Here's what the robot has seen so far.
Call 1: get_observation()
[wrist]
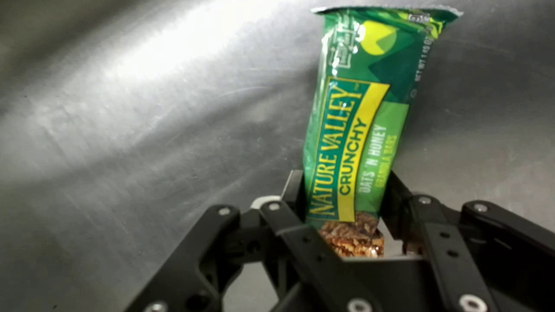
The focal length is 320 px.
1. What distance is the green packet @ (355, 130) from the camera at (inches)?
5.0 in
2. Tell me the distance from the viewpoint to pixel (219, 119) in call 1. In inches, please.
7.0 in
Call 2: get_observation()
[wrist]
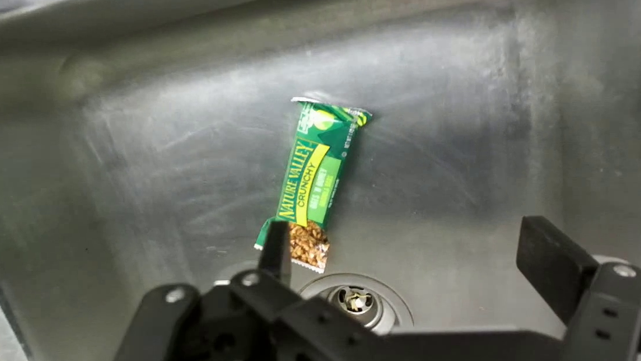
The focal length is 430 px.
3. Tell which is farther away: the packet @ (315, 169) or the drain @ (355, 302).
the drain
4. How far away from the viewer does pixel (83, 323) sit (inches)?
12.5 in
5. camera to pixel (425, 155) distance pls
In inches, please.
12.5 in
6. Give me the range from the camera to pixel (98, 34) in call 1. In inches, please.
6.5 in
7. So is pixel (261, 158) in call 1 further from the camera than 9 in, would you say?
no
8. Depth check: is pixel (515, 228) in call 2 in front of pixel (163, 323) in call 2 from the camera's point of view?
no
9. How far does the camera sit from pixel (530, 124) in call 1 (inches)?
6.2 in
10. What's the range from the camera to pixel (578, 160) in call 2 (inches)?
11.1 in
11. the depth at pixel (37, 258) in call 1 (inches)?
7.0 in
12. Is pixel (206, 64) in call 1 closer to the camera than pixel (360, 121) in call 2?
yes
